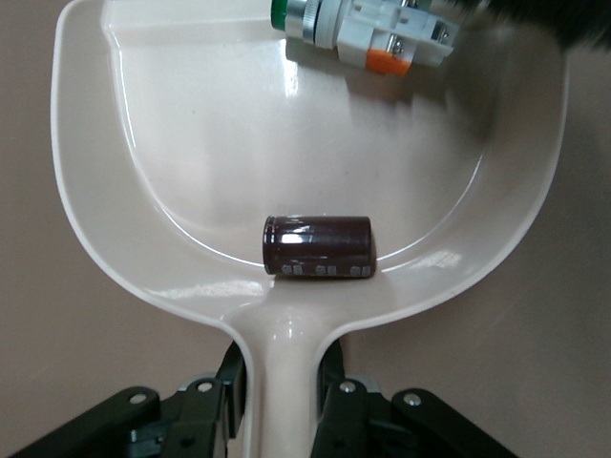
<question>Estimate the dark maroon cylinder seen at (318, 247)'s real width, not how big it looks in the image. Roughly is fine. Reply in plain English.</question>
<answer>30 mm, roughly.</answer>
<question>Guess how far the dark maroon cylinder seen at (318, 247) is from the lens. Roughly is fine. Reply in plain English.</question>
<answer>Close to 181 mm.</answer>
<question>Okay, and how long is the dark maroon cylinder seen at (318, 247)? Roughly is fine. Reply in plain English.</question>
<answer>I'd say 54 mm.</answer>
